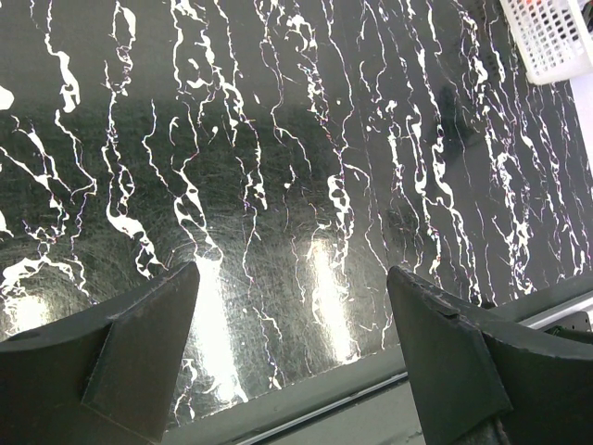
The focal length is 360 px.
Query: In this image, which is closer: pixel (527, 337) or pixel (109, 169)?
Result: Pixel (527, 337)
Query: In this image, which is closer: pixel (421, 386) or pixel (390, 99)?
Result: Pixel (421, 386)
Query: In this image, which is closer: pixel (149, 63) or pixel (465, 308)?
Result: Pixel (465, 308)
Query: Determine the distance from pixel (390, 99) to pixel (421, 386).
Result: Approximately 416 mm
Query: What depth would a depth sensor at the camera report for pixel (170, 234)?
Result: Approximately 319 mm
